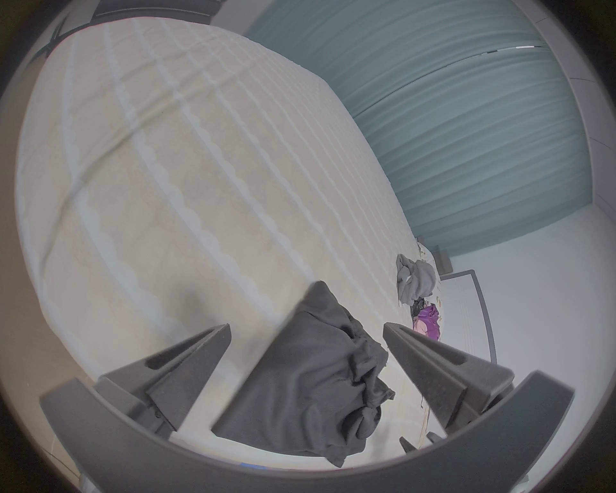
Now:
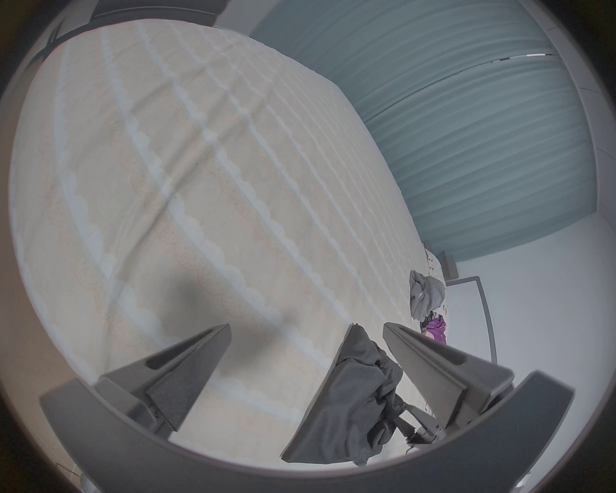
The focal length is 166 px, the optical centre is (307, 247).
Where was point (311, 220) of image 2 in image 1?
[269, 169]
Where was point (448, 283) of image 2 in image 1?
[442, 277]
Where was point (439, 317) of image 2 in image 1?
[431, 305]
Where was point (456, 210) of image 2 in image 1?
[449, 203]
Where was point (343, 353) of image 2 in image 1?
[298, 309]
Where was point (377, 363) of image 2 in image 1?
[346, 329]
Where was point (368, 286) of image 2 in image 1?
[338, 249]
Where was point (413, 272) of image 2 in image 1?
[400, 256]
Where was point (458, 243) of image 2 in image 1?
[452, 237]
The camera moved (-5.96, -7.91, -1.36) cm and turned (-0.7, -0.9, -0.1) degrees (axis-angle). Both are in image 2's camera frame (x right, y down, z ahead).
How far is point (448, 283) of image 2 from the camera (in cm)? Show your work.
In image 1: (442, 277)
Lens distortion: too large to triangulate
Depth by eye ≈ 130.7 cm
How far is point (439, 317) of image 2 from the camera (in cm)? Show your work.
In image 1: (431, 305)
Lens distortion: too large to triangulate
Depth by eye ≈ 62.7 cm
